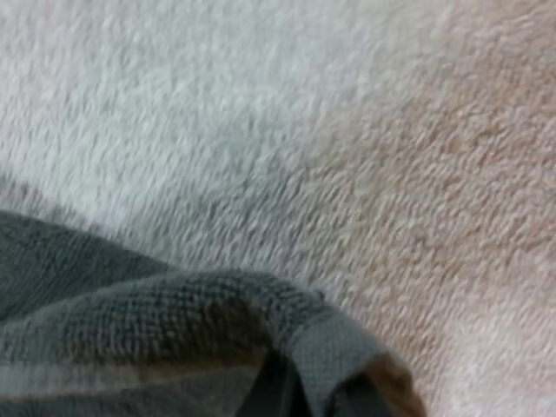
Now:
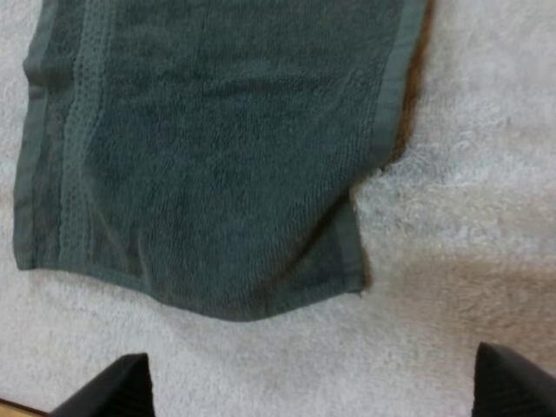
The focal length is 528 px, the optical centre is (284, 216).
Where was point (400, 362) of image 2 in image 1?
out of view
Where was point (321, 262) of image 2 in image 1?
out of view
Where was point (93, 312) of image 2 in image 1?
out of view
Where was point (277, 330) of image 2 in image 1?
out of view
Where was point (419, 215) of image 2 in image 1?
out of view
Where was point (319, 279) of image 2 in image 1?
out of view
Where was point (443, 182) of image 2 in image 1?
out of view
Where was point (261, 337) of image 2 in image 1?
out of view
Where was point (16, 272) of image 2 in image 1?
out of view
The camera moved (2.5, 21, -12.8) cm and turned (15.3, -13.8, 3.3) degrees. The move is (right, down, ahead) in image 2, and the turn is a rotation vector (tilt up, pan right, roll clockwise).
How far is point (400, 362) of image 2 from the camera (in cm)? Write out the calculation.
Match in image 1: out of view, so can't triangulate
Depth ≈ 27.8 cm
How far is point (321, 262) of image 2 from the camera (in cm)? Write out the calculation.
Match in image 1: out of view, so can't triangulate
Depth ≈ 29.8 cm
